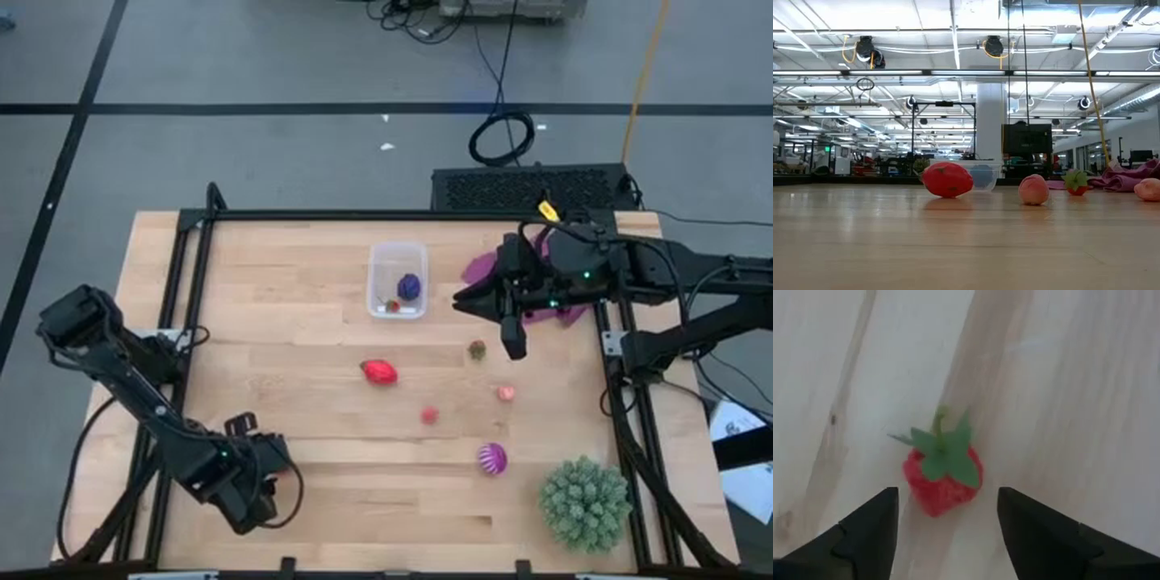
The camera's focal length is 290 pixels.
Is the red strawberry near (x=940, y=472) higher or lower than the gripper's aim point in the wrist camera, and by what distance?
Up: 0.4 cm
how far do the fingers have to go forward to get to the red strawberry near (x=940, y=472)
About 2.0 cm
